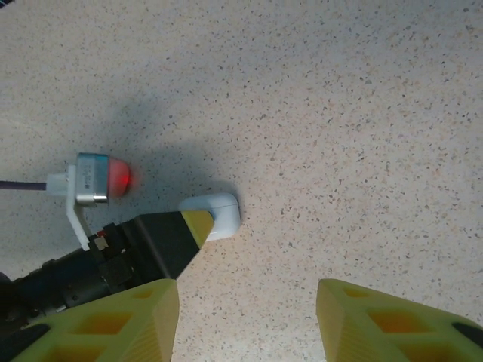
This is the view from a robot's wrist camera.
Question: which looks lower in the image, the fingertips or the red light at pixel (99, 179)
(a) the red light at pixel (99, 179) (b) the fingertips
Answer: b

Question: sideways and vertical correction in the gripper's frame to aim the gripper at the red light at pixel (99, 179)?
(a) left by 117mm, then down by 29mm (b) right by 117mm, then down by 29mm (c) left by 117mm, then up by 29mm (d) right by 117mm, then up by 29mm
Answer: a

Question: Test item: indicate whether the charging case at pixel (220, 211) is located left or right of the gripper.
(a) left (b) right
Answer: a

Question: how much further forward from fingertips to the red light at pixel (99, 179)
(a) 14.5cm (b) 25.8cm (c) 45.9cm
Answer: a

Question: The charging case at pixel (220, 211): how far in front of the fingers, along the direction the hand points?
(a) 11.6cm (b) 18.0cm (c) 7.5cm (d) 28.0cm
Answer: b

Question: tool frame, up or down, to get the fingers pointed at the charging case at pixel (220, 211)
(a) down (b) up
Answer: a

